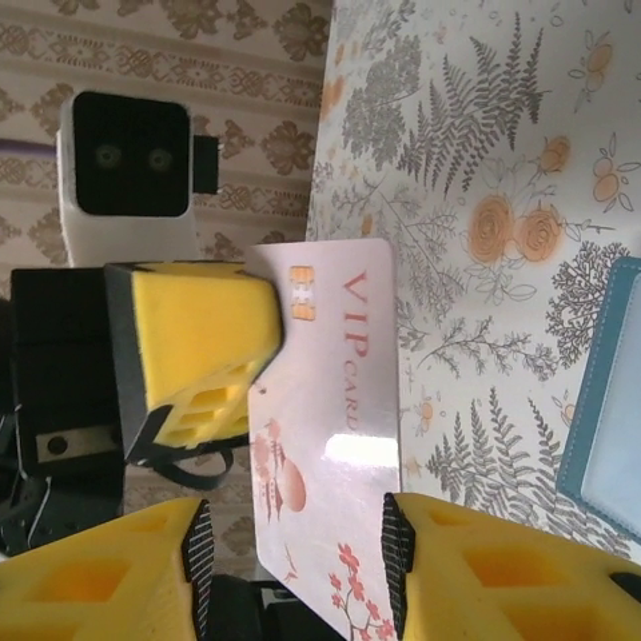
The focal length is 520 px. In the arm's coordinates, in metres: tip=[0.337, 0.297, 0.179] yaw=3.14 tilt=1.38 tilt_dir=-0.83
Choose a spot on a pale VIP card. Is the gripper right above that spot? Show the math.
Pale VIP card: at (323, 433)
Going straight down, the gripper lands: right of the picture
Error right in the picture ≈ -0.010 m
Error up in the picture ≈ 0.017 m
Picture right, in the arm's axes = (cos(yaw), sin(yaw)) = (cos(3.14), sin(3.14)) = (-1.000, 0.002)
Picture up, in the arm's axes = (-sin(yaw), cos(yaw)) = (-0.002, -1.000)
Move = error right · picture right + error up · picture up = -0.010 · (-1.000, 0.002) + 0.017 · (-0.002, -1.000) = (0.010, -0.017) m
New position = tip + move = (0.337, 0.297) + (0.010, -0.017) = (0.347, 0.280) m
Length of the move = √(0.010² + (-0.017)²) = 0.01972 m
Lined up (within 0.02 m)? 0.01972 < 0.02, so yes
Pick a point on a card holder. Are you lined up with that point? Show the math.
Card holder: at (638, 457)
Going straight down, the gripper lands: right of the picture
Error right in the picture ≈ -0.060 m
Error up in the picture ≈ 0.020 m
Picture right, in the arm's axes = (cos(yaw), sin(yaw)) = (cos(3.14), sin(3.14)) = (-1.000, 0.002)
Picture up, in the arm's axes = (-sin(yaw), cos(yaw)) = (-0.002, -1.000)
Move = error right · picture right + error up · picture up = -0.060 · (-1.000, 0.002) + 0.020 · (-0.002, -1.000) = (0.060, -0.020) m
New position = tip + move = (0.337, 0.297) + (0.060, -0.020) = (0.397, 0.277) m
Length of the move = √(0.060² + (-0.020)²) = 0.063 m
Lined up (within 0.02 m)? 0.063 ≥ 0.02, so no
